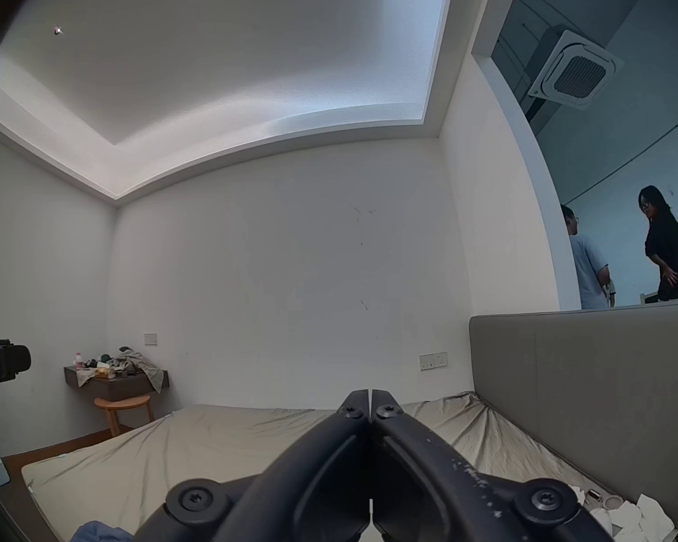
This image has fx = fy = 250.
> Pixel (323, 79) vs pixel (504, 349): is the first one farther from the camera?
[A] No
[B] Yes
B
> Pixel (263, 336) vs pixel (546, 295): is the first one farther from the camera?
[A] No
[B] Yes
B
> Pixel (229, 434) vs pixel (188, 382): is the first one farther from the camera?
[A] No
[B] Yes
A
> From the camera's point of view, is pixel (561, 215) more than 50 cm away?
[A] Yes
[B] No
A
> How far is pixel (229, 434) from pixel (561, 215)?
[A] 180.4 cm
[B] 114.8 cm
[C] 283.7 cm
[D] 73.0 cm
A
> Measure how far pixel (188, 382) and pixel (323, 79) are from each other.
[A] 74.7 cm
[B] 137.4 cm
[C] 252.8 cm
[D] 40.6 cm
C
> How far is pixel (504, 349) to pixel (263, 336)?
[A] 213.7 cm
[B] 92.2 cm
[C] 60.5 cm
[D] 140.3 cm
D
